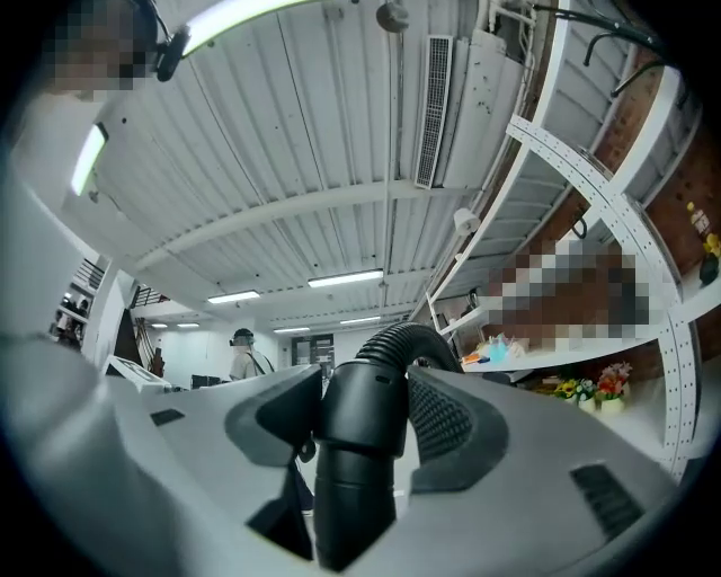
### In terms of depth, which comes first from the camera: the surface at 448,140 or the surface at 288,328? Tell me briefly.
The surface at 448,140 is in front.

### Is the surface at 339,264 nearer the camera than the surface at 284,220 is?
no

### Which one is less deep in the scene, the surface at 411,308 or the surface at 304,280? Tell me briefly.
It's the surface at 304,280.

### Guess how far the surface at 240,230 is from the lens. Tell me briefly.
About 1.99 m from the camera.

